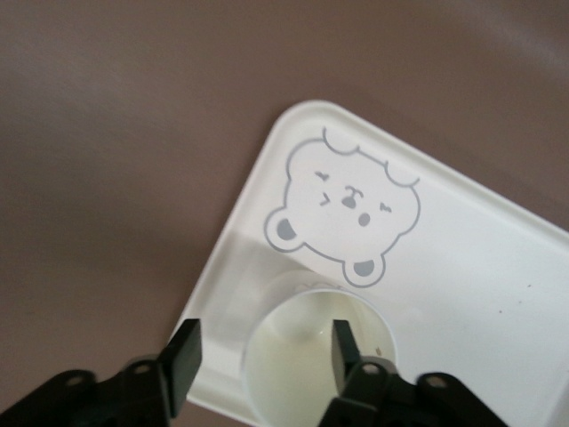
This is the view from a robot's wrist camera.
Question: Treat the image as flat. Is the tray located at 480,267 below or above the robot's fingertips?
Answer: above

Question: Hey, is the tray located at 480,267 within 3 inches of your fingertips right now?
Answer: no

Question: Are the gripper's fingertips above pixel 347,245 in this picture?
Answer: no

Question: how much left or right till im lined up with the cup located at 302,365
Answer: right by 0.6 inches

